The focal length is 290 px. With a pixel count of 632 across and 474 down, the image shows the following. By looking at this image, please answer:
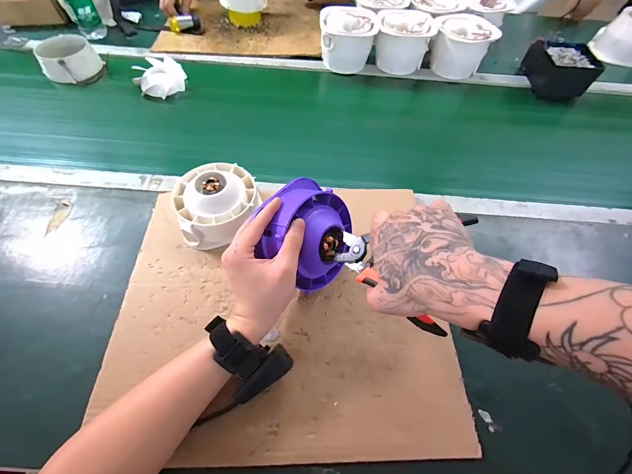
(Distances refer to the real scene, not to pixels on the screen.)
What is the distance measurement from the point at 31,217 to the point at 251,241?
43.4 centimetres

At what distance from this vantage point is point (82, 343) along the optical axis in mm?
381

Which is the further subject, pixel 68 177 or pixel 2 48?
pixel 2 48

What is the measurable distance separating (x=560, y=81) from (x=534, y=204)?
1.261ft

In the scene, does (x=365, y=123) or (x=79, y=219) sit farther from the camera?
(x=365, y=123)

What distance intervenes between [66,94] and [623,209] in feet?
3.96

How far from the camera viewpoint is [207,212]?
1.457ft

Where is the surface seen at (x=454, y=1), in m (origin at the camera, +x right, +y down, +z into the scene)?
(0.364, -0.622, 0.777)

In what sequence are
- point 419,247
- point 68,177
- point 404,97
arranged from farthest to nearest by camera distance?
point 404,97, point 68,177, point 419,247

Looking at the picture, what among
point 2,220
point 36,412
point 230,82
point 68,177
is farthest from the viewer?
point 230,82

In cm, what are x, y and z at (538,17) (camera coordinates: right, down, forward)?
(74.8, -73.6, 99.0)

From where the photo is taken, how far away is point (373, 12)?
0.71 meters

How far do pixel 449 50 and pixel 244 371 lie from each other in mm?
806

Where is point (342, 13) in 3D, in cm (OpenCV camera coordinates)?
(6.5, -54.1, 71.4)

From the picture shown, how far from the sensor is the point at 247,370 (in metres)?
0.32

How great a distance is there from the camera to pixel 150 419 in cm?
27.8

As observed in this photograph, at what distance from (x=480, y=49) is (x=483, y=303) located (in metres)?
0.76

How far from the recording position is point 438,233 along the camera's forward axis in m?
0.26

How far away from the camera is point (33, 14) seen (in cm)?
81.8

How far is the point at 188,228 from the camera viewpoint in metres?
0.44

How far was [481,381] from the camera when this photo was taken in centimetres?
38.5

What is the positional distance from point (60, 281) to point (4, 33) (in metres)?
0.81

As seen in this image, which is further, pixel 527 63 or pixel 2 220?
pixel 527 63
